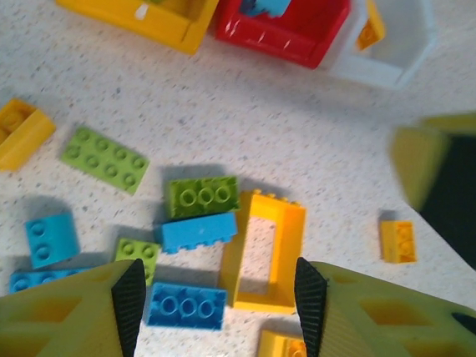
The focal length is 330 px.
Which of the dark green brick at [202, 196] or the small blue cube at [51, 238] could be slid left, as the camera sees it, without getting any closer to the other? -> the small blue cube
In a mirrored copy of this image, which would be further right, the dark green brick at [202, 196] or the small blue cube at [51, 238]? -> the small blue cube
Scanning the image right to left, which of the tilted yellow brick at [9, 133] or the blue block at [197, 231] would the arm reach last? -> the tilted yellow brick
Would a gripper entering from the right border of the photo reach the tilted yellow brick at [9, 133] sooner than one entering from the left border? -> no
